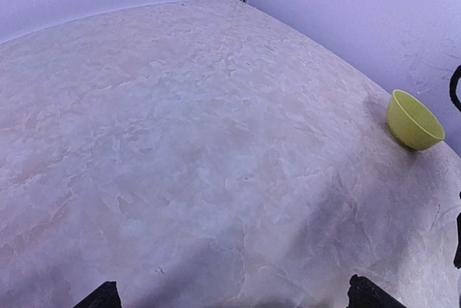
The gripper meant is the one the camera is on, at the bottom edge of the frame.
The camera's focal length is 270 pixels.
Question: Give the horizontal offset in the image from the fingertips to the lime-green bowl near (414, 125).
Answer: Around 25.8 cm to the right.

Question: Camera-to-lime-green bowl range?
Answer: Roughly 31.7 cm.

